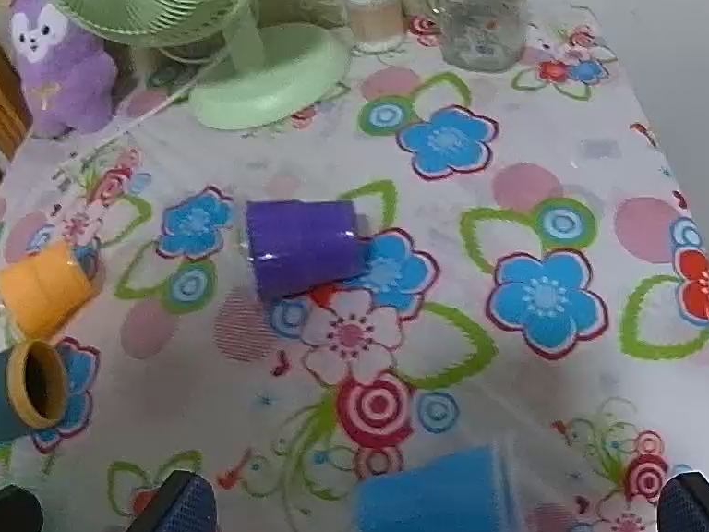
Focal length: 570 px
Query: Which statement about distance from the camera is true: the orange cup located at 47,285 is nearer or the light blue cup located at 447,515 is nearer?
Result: the light blue cup is nearer
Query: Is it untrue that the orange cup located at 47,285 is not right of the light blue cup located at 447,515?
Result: no
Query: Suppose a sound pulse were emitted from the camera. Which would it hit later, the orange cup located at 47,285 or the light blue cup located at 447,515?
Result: the orange cup
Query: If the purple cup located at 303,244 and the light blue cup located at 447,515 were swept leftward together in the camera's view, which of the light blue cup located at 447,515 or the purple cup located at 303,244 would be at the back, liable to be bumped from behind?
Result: the light blue cup
